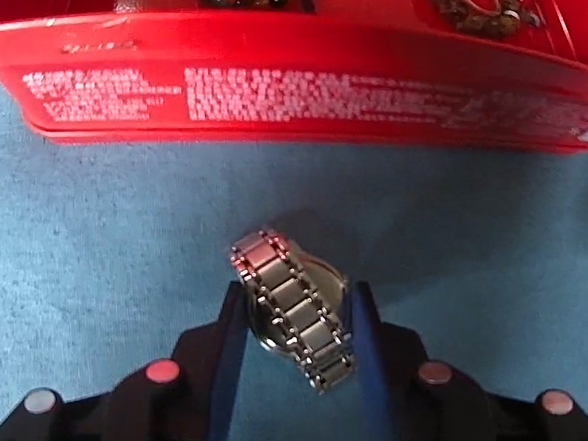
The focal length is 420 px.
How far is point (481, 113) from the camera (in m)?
0.124
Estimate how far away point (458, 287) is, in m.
0.140
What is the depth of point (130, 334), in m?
0.115
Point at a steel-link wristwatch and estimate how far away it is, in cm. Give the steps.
Position in the image: (298, 316)
Opposite edges: (261, 346), (328, 264)
Size in the image = sqrt((328 - 261)^2 + (346 - 264)^2) = 106 px
Physical size ≈ 3.1 cm
Depth = focal length * physical size / size in the image = 420 * 3.1 / 106 = 12.3 cm
